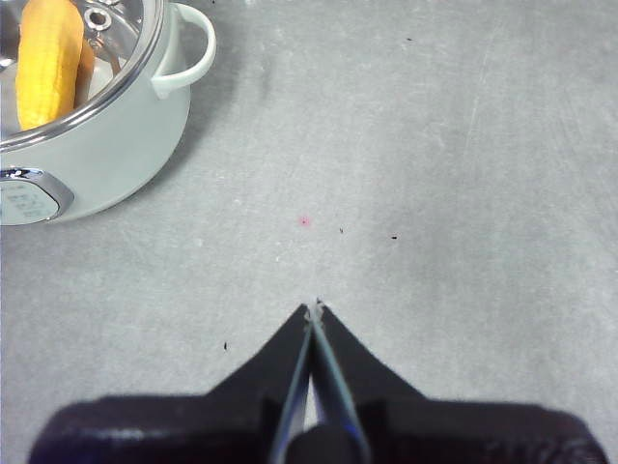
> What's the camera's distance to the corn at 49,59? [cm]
It's 33.5 centimetres away.
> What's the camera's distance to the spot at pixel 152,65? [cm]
It's 30.0 centimetres away.
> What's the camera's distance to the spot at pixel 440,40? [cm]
It's 51.3 centimetres away.
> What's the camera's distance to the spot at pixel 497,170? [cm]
It's 46.5 centimetres away.
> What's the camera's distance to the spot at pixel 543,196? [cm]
It's 46.1 centimetres away.
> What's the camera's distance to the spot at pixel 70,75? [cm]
It's 35.5 centimetres away.
